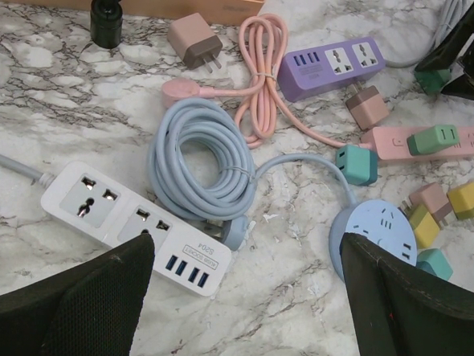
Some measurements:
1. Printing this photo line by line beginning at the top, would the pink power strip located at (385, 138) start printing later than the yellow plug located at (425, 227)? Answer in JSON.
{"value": "no"}
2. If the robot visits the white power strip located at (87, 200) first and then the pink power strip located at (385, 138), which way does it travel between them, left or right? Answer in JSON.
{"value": "right"}
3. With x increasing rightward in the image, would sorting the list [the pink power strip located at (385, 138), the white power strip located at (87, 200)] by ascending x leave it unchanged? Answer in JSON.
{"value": "no"}
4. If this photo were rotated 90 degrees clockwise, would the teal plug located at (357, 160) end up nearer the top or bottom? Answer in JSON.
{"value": "bottom"}
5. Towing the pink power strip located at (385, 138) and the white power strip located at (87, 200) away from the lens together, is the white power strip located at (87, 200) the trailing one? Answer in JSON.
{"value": "yes"}
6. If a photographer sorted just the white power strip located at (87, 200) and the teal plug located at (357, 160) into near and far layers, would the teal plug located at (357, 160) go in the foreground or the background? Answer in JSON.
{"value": "the background"}
